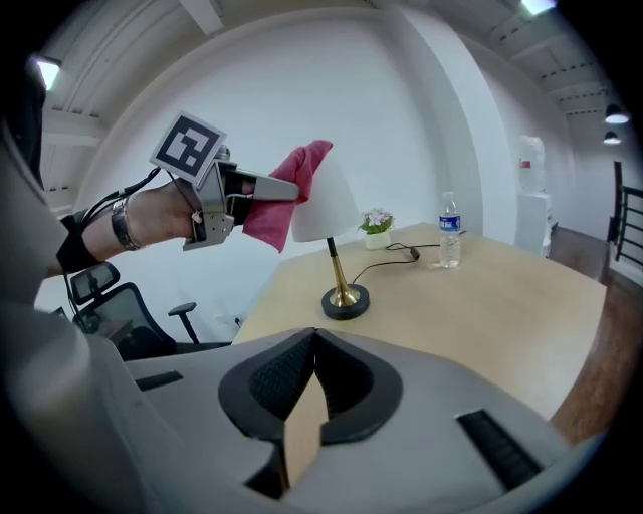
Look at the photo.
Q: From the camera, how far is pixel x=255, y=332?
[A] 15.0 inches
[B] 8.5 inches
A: A
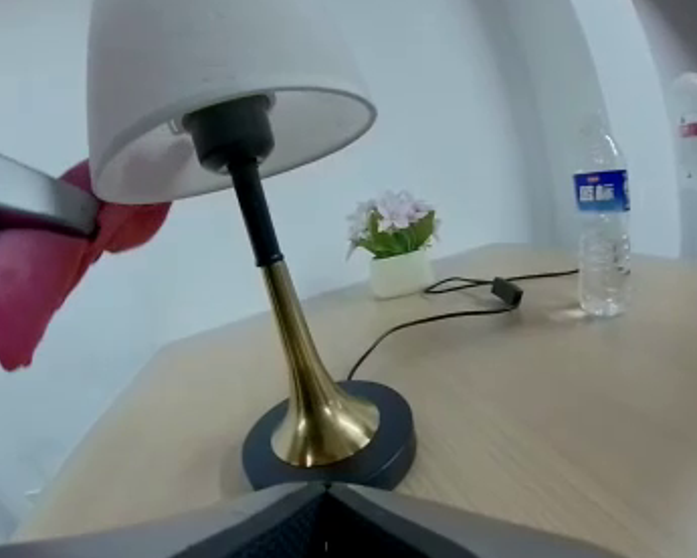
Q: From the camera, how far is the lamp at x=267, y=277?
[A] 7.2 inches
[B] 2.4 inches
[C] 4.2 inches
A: A
